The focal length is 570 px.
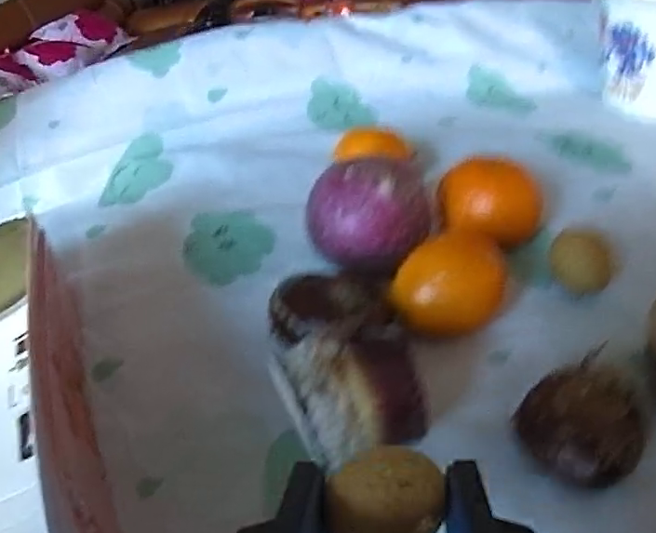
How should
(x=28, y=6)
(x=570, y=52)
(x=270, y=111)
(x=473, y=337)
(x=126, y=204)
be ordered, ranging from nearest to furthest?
(x=473, y=337) → (x=126, y=204) → (x=270, y=111) → (x=570, y=52) → (x=28, y=6)

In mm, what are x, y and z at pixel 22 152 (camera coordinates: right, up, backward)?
(-213, 84, -352)

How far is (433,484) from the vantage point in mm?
103

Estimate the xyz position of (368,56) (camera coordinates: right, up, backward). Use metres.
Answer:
(0.028, 0.159, -0.409)

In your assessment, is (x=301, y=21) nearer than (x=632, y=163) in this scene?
No

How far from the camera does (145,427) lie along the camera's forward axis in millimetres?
182

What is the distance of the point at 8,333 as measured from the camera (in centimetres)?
23.0

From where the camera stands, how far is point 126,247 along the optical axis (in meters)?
0.281

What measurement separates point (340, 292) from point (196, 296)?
3.15 inches

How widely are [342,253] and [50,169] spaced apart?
0.798 ft

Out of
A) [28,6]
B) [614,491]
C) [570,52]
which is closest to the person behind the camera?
[614,491]

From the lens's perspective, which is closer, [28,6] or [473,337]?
[473,337]

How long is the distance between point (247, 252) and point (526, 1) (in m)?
0.371

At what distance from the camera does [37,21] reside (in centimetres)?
260.5

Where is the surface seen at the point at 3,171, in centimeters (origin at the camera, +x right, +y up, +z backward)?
(-22.4, 7.1, -34.4)

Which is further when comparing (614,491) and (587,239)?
(587,239)

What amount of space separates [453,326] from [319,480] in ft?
0.321

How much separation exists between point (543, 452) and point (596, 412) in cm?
1.9

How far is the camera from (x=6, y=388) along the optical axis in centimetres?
20.2

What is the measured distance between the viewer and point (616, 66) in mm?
366

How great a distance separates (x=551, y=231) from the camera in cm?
25.1

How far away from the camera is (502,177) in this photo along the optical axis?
233mm

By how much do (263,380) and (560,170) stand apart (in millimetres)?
207
